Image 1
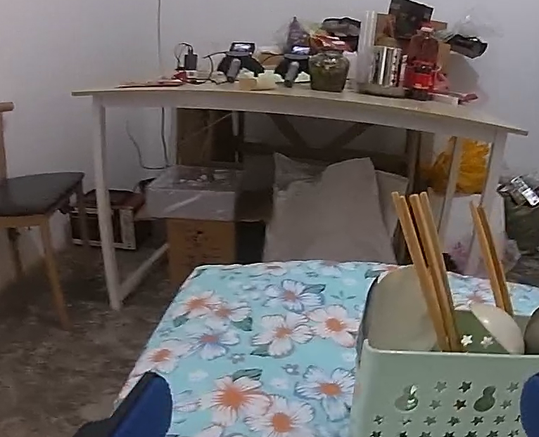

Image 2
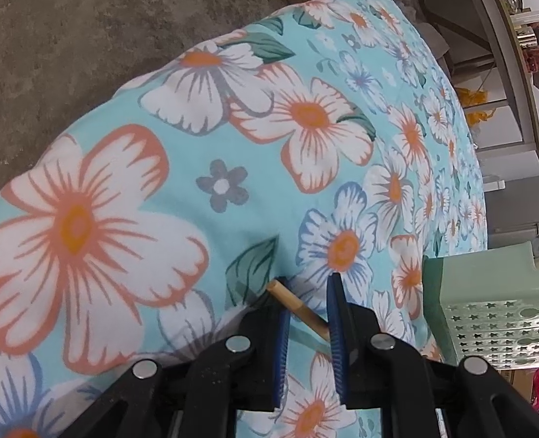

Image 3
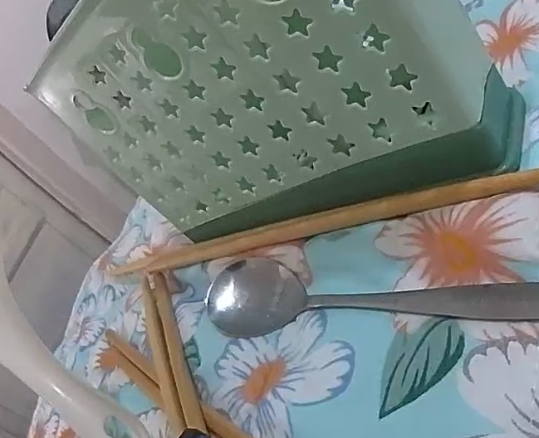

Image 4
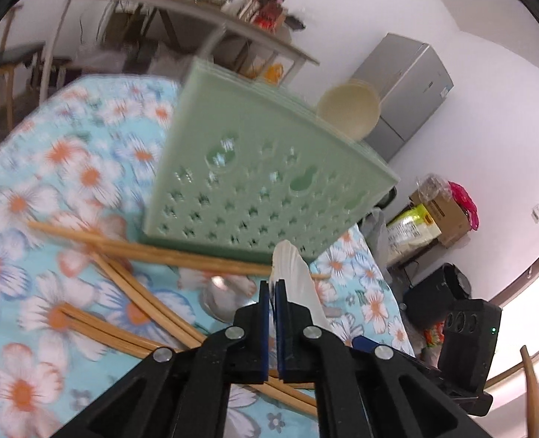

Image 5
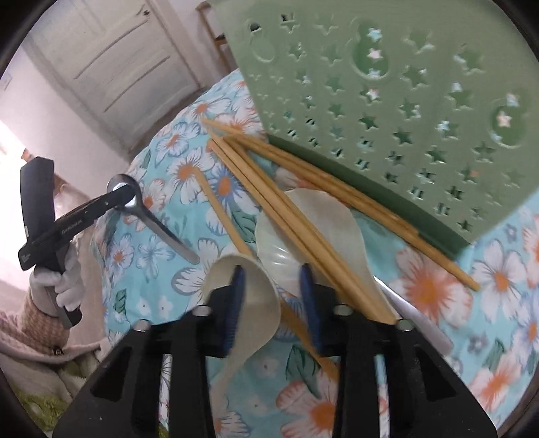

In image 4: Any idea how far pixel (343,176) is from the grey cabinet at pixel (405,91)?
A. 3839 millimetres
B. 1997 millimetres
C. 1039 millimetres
B

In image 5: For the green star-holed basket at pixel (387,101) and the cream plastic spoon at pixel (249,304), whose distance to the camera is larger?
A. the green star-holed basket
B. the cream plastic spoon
B

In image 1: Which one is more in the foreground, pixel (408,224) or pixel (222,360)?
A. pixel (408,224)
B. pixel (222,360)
A

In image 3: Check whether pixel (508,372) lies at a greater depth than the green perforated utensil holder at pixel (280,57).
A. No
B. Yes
A

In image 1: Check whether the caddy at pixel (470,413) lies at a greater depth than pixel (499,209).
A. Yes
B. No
B

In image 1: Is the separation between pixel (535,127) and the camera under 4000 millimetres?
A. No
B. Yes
B

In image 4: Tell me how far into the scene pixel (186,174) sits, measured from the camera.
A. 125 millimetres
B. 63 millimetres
A

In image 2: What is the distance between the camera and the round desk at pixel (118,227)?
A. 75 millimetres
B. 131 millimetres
A

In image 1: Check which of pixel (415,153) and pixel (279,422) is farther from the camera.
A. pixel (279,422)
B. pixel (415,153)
B

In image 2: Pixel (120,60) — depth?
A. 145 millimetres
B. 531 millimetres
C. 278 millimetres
B

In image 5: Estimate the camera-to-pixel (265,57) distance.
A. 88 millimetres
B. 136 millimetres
A

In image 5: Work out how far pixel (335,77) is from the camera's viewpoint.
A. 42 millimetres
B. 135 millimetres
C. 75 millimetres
C

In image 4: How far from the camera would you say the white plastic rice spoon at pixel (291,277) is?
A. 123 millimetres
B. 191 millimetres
A

